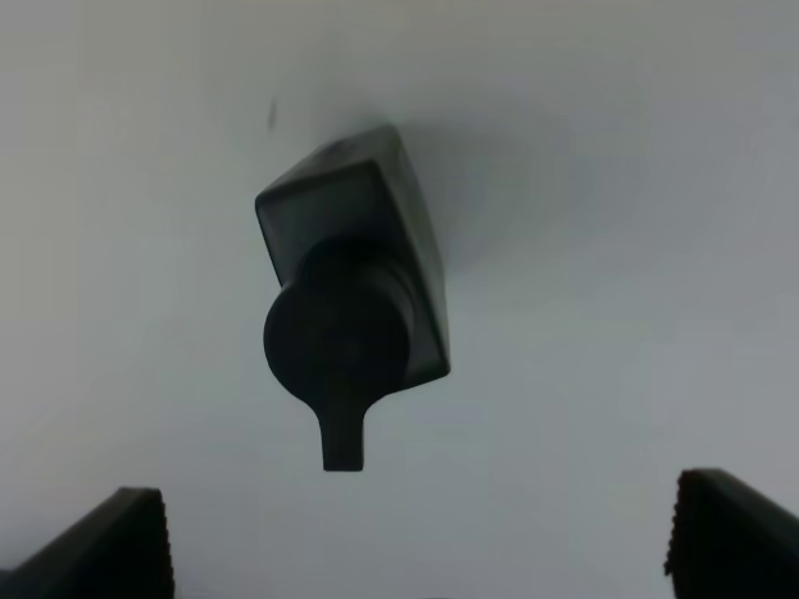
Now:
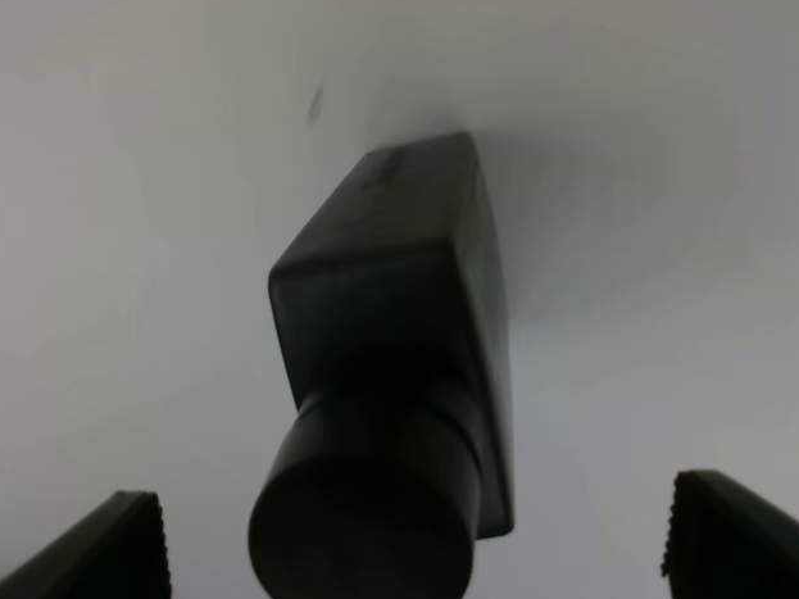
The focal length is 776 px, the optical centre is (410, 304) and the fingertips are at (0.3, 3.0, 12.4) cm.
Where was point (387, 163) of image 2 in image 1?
[331, 147]
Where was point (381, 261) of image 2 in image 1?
[332, 180]
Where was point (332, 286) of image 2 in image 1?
[300, 204]
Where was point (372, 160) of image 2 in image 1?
[320, 148]
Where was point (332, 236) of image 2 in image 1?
[296, 175]
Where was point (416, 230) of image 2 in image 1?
[353, 160]
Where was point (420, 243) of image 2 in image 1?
[356, 165]
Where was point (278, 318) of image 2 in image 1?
[266, 231]
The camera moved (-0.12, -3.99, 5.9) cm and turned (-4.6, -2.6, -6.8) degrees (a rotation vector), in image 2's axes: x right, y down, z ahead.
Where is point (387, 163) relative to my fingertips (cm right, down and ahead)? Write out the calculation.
In image 1: (331, 147)
Lens distortion: small
Corrected for the turn = (331, 147) rotated by (4.6, 2.6, 6.8) degrees = (388, 75)
Shift in y = 75 - 163 = -88 px
Pixels from centre = 75 - 304 = -229 px
Depth = (focal length · move down - pixels from centre · move ahead) / shift = (776 · (-3.99) - (-229) · 5.9) / (-88) = (-3096.24 - (-1351.1)) / (-88) = -1745.14 / (-88) = 19.8 cm
Right of the camera = (x - centre x) · depth / focal length = (387 - 410) · 19.8 / 776 = -0.6 cm
Down from the camera = (y - centre y) · depth / focal length = (163 - 304) · 19.8 / 776 = -3.6 cm
From the fingertips = (right, down, depth) - fingertips = (-0.6, -3.6, 19.8) - (0.3, 3.0, 12.4) = (-0.9, -6.6, 7.4) cm
Between the fingers? no
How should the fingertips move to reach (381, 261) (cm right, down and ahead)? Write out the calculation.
In image 1: (332, 180)
Lens distortion: small
Corrected for the turn = (332, 180) rotated by (4.6, 2.6, 6.8) degrees = (386, 109)
Shift in y = 109 - 261 = -152 px
Pixels from centre = 109 - 304 = -195 px
Depth = (focal length · move down - pixels from centre · move ahead) / shift = (776 · (-3.99) - (-195) · 5.9) / (-152) = (-3096.24 - (-1150.5)) / (-152) = -1945.74 / (-152) = 12.8 cm
Right of the camera = (x - centre x) · depth / focal length = (381 - 410) · 12.8 / 776 = -0.5 cm
Down from the camera = (y - centre y) · depth / focal length = (261 - 304) · 12.8 / 776 = -0.7 cm
From the fingertips = (right, down, depth) - fingertips = (-0.5, -0.7, 12.8) - (0.3, 3.0, 12.4) = (-0.8, -3.7, 0.4) cm
Between the fingers? no
